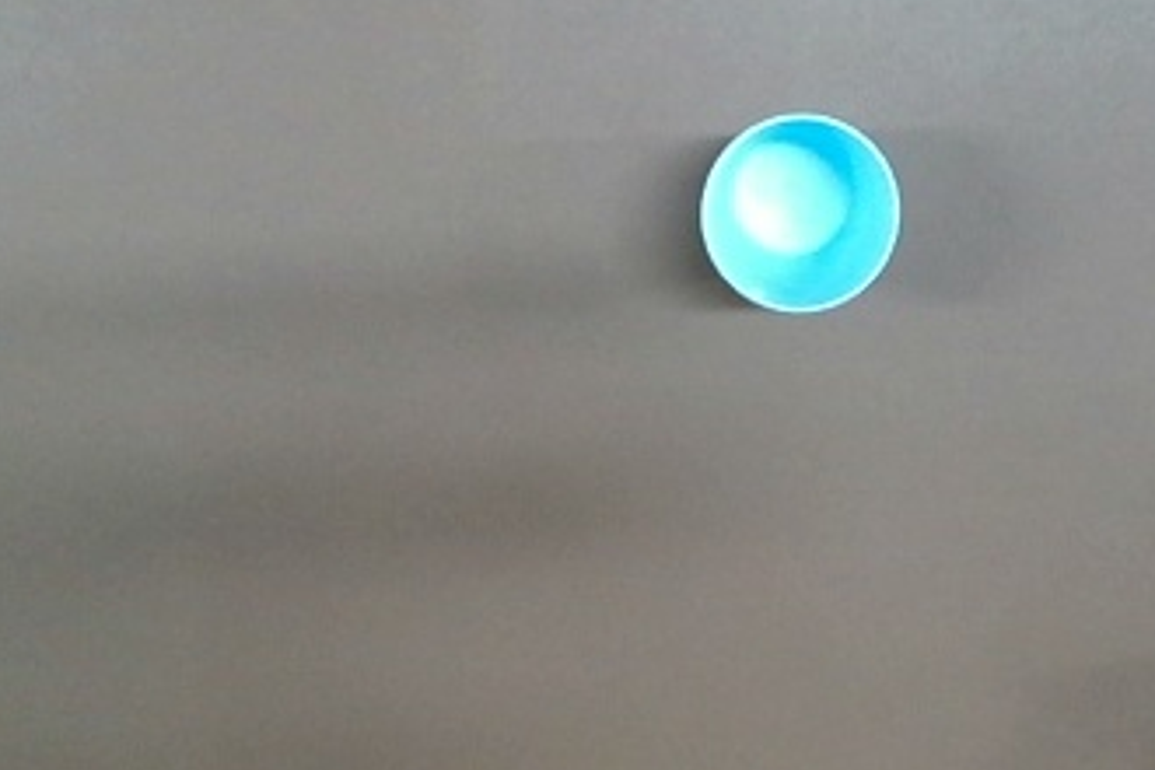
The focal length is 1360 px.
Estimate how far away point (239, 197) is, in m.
0.609
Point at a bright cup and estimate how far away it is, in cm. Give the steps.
Position in the image: (803, 201)
Edge pixels: (799, 117), (799, 313)
Size in the image = 313 - 117 = 196 px
Physical size ≈ 8.2 cm
Depth = focal length · physical size / size in the image = 1360 · 8.2 / 196 = 56.9 cm
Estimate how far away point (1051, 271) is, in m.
0.610
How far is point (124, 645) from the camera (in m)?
0.649
